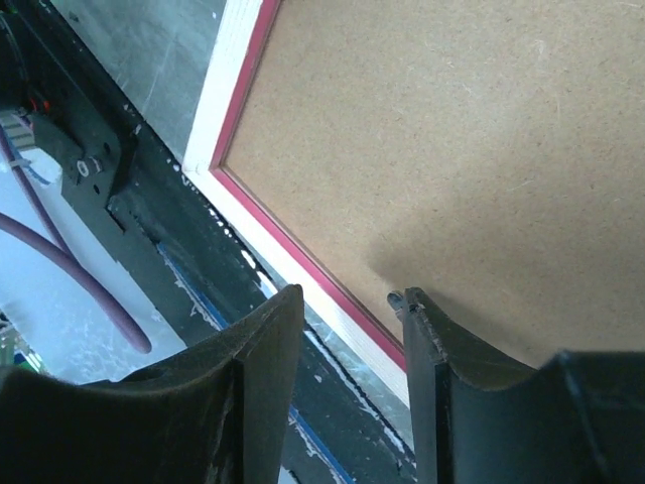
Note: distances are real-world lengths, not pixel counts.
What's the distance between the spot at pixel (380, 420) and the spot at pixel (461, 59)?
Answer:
~17.6 cm
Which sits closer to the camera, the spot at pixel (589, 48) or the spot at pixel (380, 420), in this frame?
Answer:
The spot at pixel (589, 48)
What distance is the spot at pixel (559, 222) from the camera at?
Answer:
~11.6 cm
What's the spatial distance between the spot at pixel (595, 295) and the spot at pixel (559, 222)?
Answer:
~2.4 cm
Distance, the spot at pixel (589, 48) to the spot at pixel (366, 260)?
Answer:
~10.0 cm
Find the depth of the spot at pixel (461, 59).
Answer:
~11.6 cm
